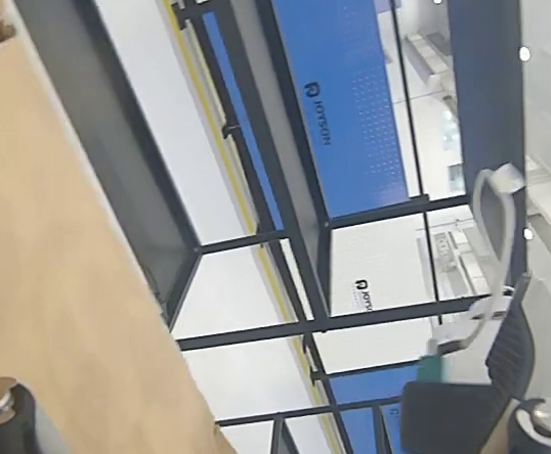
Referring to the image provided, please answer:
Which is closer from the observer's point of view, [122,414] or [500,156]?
[122,414]

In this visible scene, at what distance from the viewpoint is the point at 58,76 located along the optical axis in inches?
33.94

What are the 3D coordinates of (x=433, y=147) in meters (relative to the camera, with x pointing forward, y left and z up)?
(3.431, -1.100, 0.551)

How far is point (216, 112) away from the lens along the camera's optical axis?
316.5 cm

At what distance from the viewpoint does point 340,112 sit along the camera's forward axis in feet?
9.61

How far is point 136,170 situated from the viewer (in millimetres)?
1075

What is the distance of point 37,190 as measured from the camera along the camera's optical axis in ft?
0.55

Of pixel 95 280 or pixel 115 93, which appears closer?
pixel 95 280

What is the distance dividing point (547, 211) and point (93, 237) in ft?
21.05

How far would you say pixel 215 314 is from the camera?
2.46 meters

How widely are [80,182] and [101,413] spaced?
90mm

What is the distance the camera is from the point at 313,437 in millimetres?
3583

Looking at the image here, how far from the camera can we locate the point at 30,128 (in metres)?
0.17

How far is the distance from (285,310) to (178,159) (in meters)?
1.55

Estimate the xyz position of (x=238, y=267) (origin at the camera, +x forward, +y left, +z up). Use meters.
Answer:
(2.920, 0.222, -0.242)

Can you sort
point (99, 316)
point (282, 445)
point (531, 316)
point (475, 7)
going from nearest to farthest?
point (531, 316), point (99, 316), point (475, 7), point (282, 445)

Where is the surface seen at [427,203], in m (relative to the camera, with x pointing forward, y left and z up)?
(1.169, -0.362, 0.055)

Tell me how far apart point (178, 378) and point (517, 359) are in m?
0.19

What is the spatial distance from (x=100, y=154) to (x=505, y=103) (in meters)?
0.70

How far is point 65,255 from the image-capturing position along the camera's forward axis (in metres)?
0.18

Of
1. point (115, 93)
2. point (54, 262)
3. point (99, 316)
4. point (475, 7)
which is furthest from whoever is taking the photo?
point (115, 93)

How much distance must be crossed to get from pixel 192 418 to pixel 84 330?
0.10m

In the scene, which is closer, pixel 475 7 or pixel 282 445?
pixel 475 7
